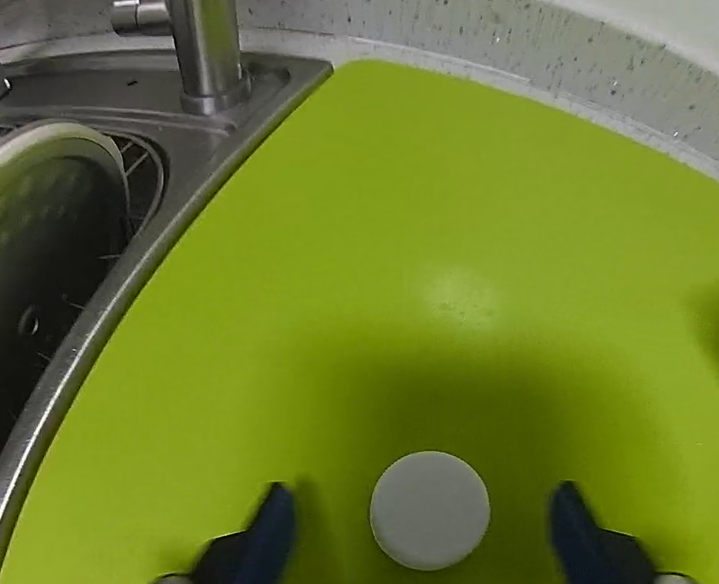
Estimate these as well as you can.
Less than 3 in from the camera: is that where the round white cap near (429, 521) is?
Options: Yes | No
No
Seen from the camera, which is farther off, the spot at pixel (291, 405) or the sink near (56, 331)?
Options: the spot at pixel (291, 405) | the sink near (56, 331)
the sink near (56, 331)
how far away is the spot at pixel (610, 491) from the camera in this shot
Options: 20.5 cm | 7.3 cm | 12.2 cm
12.2 cm
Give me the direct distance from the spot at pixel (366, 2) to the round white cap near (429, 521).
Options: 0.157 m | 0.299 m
0.299 m
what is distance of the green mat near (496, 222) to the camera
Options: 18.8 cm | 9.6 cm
18.8 cm
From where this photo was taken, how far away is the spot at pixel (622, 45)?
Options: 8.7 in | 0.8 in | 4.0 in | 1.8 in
8.7 in
